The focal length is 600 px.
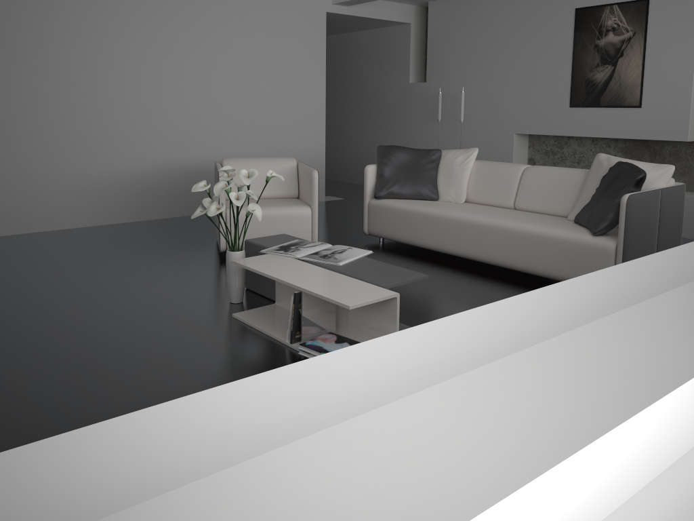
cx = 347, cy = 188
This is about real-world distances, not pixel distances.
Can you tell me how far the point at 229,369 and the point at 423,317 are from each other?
1.15m

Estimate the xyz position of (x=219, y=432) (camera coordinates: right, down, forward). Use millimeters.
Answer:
(-102, 195, 477)

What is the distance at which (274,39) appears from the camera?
21.9 ft

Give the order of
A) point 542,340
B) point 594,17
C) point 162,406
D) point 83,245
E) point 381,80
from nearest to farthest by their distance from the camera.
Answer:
1. point 162,406
2. point 542,340
3. point 83,245
4. point 594,17
5. point 381,80

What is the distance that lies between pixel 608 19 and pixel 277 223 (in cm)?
386

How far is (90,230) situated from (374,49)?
4.76 m

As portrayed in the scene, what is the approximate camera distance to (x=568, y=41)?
6179 mm

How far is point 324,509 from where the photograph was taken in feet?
0.98

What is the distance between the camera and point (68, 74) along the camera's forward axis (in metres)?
5.39

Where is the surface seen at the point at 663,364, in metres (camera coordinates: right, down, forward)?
(0.25, 0.14, 0.47)

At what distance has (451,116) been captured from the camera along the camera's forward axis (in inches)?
295

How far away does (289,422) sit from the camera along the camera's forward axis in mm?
493

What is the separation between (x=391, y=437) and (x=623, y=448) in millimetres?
156

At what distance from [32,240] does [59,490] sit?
5252 millimetres

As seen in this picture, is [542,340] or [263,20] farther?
[263,20]

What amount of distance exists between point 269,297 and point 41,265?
1.86m

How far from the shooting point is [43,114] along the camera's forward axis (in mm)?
5294

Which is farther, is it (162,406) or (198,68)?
(198,68)

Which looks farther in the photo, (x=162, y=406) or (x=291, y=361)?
(x=291, y=361)

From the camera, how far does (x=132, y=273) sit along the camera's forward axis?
4085mm

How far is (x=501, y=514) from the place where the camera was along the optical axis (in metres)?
0.31

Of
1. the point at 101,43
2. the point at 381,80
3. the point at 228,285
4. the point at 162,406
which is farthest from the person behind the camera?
the point at 381,80

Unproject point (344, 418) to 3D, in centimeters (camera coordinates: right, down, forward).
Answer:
(0, 19, 50)
